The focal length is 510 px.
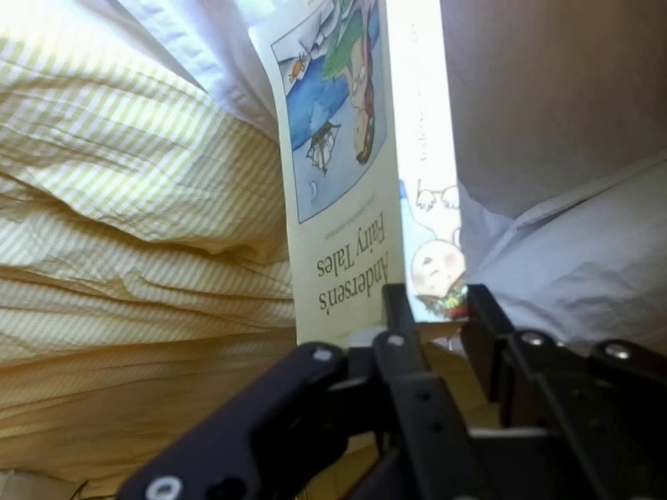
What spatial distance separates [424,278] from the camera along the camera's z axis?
0.526 ft

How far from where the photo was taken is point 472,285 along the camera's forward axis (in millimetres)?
162

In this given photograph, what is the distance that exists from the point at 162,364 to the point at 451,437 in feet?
2.108

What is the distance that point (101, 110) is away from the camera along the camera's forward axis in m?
0.346

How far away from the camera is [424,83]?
17.0 centimetres

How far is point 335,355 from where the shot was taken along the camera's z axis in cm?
11.9

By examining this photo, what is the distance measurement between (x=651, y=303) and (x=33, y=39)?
0.599 meters

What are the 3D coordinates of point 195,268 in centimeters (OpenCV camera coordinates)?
(-13.9, 1.9, 51.8)

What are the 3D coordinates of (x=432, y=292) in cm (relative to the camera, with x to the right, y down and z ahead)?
(3.1, 1.3, 15.9)

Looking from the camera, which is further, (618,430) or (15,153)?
(15,153)

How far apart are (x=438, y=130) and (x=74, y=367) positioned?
2.026 feet

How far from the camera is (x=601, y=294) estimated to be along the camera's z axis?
0.541 m

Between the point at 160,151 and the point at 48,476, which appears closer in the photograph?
the point at 160,151

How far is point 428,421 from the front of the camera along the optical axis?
8.9 cm

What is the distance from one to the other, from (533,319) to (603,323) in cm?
7.9

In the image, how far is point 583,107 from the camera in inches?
17.54

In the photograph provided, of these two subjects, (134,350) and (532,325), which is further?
(134,350)

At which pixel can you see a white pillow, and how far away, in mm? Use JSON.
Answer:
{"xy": [622, 243], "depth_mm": 524}
